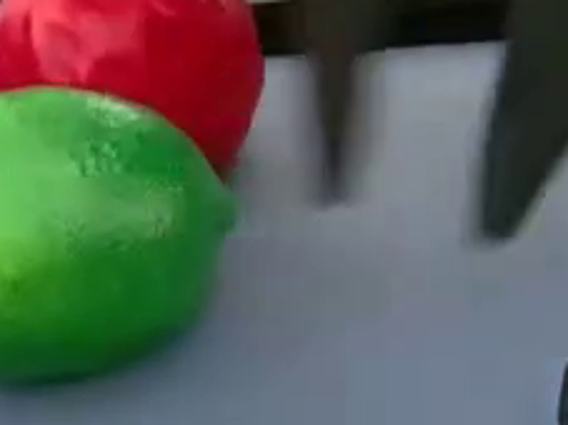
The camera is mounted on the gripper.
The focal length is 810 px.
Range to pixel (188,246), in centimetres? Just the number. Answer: 13.9
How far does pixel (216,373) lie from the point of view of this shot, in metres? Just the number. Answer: 0.143
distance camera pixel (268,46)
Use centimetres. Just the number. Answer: 26.6
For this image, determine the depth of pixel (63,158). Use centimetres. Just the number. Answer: 12.9
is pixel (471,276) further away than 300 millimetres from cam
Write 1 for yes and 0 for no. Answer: 0
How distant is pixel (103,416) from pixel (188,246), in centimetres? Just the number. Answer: 3.3
